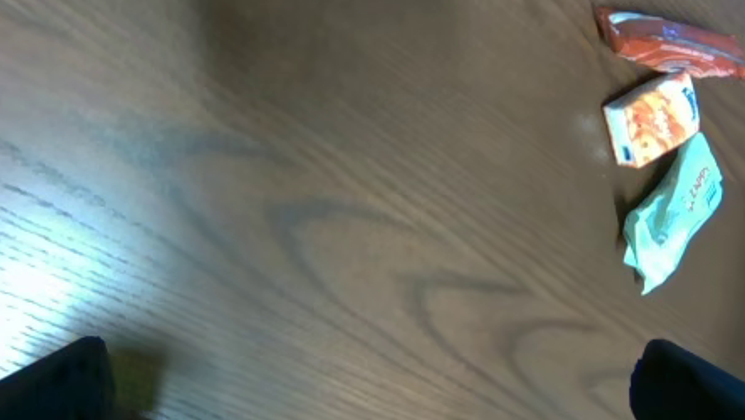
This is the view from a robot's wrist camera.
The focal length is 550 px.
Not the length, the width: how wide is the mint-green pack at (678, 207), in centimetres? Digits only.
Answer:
5.2
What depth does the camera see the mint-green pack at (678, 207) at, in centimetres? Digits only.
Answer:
45.3
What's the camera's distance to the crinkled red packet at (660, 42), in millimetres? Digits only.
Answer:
412
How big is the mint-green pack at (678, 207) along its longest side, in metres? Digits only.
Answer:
0.111
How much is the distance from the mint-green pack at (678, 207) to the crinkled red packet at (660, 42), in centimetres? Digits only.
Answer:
13.9
